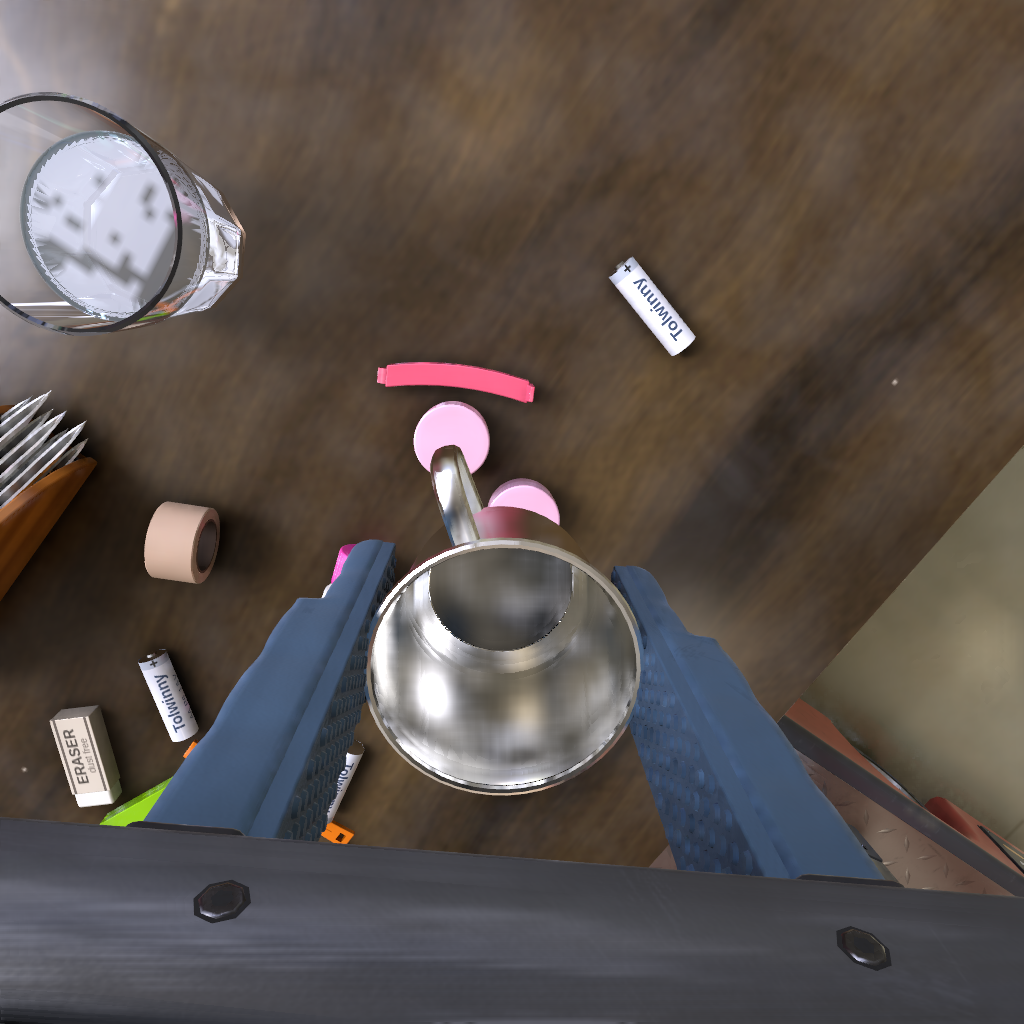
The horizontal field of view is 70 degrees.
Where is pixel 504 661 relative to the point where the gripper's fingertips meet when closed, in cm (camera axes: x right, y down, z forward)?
(0.1, 2.1, 0.8)

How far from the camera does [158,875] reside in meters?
0.07

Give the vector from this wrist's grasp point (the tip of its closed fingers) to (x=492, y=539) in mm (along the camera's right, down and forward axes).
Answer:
(-1, -17, -54)

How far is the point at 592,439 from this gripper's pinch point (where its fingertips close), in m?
0.18

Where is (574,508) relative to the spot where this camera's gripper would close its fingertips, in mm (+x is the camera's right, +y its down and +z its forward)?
(36, -25, 176)

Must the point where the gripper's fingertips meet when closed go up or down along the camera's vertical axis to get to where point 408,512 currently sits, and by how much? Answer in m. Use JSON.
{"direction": "up", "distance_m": 0.023}

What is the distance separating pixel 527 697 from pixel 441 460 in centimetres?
7.6

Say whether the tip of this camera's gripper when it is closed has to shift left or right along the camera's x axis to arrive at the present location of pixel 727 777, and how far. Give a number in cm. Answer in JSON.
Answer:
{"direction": "right", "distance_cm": 3.6}

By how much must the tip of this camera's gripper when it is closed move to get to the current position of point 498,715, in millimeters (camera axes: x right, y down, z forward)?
(0, 31, -14)

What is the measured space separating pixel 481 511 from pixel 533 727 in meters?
0.06

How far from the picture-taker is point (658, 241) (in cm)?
35.0

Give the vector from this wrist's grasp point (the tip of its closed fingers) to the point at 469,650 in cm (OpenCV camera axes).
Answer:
(-0.9, 1.8, 0.9)

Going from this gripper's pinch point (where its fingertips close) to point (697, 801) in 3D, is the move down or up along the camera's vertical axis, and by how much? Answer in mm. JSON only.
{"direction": "down", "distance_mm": 24}

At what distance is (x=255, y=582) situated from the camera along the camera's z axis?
0.39 metres

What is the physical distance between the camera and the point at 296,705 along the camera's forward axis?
0.12 meters

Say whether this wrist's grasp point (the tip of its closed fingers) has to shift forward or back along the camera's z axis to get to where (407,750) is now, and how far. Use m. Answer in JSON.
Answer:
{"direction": "back", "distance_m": 0.042}

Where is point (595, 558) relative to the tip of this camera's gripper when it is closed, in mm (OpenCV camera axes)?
(47, 2, 184)

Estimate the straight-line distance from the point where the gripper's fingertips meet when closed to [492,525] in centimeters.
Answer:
3.8

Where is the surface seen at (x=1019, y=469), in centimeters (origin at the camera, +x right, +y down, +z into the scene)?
(58.0, -4.9, 84.1)

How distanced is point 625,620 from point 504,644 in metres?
0.07
